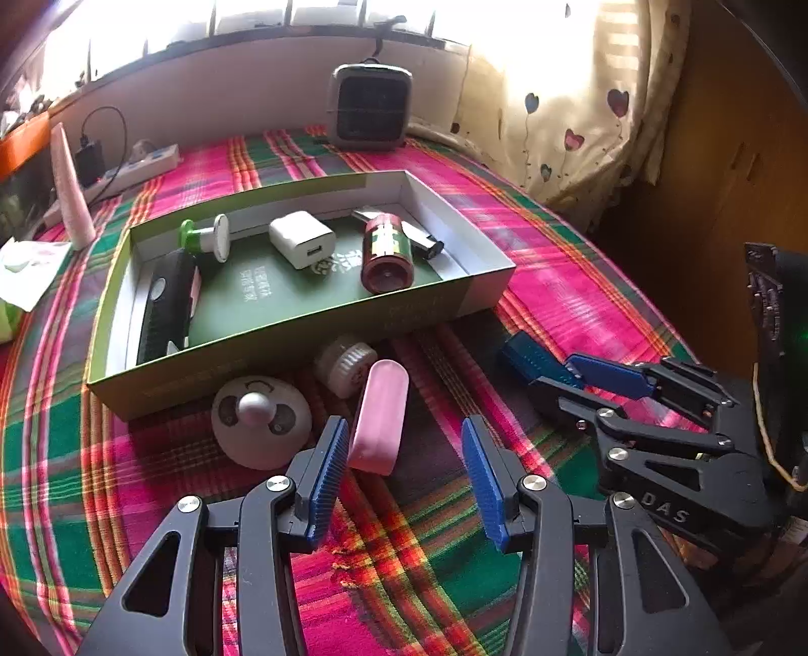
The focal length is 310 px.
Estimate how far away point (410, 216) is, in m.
0.26
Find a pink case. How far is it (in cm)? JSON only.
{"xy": [380, 417], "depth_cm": 11.8}
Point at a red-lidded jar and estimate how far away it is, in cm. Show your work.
Position in the image: (387, 253)
Opposite edges: (363, 253), (411, 253)
Size in the image = 411 - 363 = 48 px
Real size ≈ 2.8 cm
Depth = focal length * real size / size in the image = 310 * 2.8 / 48 = 18.1 cm
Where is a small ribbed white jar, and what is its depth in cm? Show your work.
Position in the image: (346, 361)
Opposite edges: (327, 388), (363, 342)
Size in the image = sqrt((363 - 327)^2 + (388 - 342)^2) = 58 px
Real size ≈ 2.6 cm
Depth = focal length * real size / size in the image = 310 * 2.6 / 58 = 13.9 cm
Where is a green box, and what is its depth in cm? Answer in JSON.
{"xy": [283, 348], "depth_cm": 13.3}
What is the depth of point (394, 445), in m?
0.11
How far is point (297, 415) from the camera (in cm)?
11.8
